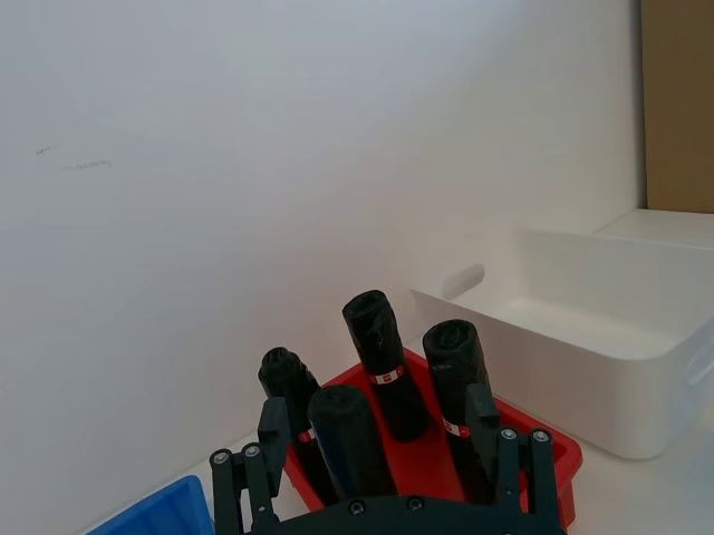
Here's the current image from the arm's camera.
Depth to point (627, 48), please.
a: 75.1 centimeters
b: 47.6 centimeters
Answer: a
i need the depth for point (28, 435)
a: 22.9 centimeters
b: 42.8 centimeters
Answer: b
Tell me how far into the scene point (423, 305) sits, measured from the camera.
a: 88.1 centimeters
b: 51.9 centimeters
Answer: b
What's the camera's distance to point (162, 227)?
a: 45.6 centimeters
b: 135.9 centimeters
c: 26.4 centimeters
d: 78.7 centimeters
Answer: a
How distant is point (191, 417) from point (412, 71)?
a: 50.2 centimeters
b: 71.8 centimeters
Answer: a
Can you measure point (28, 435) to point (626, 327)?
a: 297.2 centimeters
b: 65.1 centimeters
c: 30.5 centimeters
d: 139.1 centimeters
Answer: b
